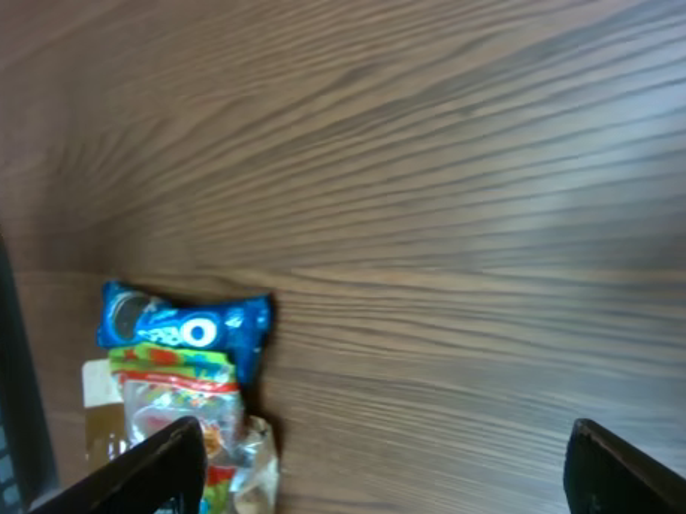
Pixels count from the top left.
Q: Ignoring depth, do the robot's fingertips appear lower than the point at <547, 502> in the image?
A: No.
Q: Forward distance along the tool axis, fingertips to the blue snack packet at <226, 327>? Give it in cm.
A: 21.5 centimeters more.
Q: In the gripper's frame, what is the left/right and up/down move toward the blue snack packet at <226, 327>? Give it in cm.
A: The gripper should go 11.0 centimeters to the left and 10.7 centimeters down.
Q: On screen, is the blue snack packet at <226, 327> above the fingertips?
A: Yes.
